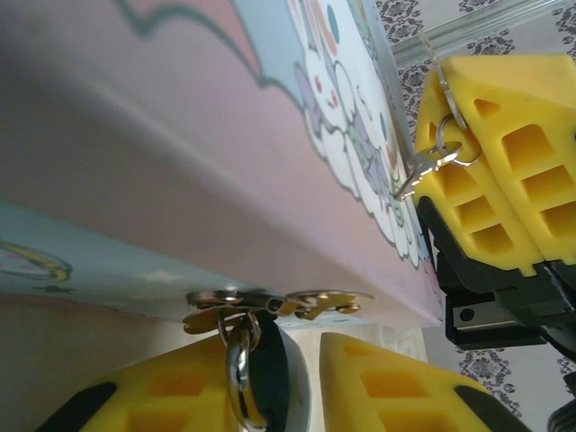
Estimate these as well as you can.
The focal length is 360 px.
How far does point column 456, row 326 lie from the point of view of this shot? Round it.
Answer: ~6 inches
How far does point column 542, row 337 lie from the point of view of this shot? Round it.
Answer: ~5 inches
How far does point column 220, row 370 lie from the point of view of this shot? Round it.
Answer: ~3 inches
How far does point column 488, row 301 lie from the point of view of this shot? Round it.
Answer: ~6 inches
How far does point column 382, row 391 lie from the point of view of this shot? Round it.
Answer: ~3 inches
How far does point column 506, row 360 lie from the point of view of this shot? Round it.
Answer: ~21 inches
